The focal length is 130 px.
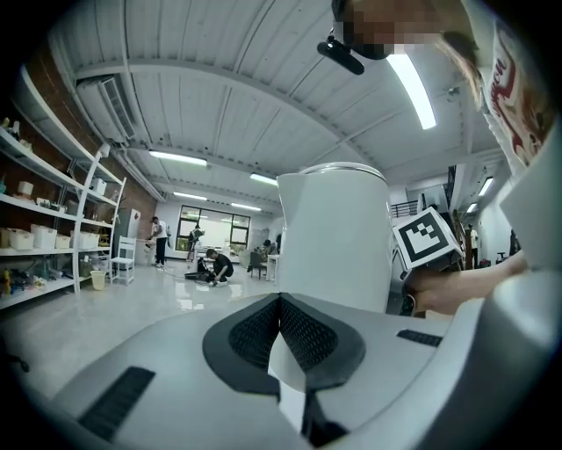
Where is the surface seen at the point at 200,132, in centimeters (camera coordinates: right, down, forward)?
(-149.8, -177.1, 197.1)

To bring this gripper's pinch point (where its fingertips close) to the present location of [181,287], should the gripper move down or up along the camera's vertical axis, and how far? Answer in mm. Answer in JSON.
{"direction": "down", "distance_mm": 1243}

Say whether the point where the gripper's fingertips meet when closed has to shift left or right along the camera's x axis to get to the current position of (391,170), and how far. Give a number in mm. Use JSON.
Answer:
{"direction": "right", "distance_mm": 2563}

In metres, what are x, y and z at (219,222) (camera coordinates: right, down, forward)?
(-2.300, -0.133, 4.809)

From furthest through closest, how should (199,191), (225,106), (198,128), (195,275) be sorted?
(199,191)
(195,275)
(198,128)
(225,106)

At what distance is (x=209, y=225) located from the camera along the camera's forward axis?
15.391 feet

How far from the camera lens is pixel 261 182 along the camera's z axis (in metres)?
3.945

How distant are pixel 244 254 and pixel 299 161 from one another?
389.6cm

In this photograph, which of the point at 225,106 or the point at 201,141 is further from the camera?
the point at 201,141

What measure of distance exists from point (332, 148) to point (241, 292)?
3472 millimetres

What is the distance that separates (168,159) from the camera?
2.670 m

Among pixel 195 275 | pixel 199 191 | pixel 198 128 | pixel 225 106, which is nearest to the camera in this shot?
pixel 225 106

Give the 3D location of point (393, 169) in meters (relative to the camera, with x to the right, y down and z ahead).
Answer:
(2.606, -1.315, 2.368)

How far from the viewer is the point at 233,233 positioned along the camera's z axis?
190.92 inches

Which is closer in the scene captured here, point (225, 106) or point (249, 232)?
point (225, 106)

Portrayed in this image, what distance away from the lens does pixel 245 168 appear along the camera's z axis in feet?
10.026

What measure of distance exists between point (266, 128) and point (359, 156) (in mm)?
1757

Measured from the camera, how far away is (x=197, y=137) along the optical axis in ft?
6.882

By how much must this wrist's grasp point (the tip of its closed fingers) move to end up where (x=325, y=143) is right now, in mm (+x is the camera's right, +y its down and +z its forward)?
(839, -1611, 2090)

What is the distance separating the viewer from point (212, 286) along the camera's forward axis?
275.5 cm

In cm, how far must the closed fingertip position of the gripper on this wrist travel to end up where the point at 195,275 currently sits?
382.8

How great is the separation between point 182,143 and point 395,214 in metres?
9.627

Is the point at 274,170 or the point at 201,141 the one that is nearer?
the point at 201,141

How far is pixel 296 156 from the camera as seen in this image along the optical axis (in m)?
2.647

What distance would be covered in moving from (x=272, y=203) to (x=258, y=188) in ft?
3.646

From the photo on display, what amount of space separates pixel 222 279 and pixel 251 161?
2.944m

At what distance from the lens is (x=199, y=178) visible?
12.443ft
